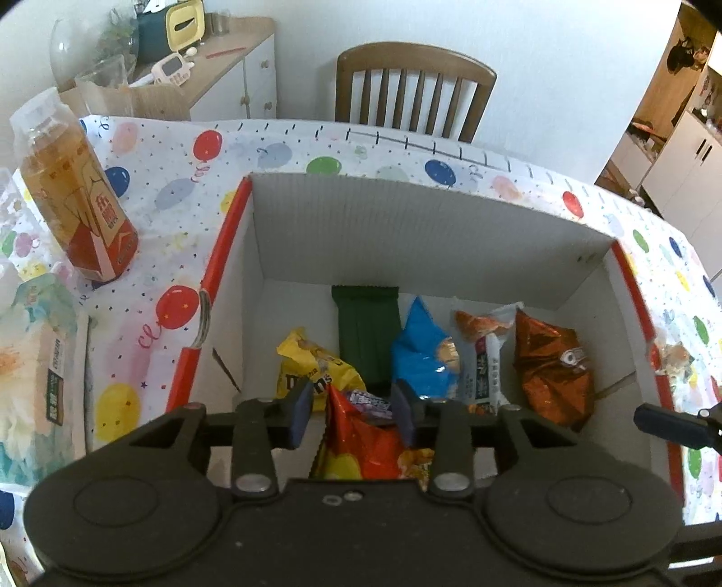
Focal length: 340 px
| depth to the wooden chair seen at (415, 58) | 668 millimeters |
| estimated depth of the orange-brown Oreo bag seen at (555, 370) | 197 millimeters |
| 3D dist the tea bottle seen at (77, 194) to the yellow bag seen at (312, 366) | 221 millimeters |
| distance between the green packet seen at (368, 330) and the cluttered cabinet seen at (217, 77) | 553 millimeters |
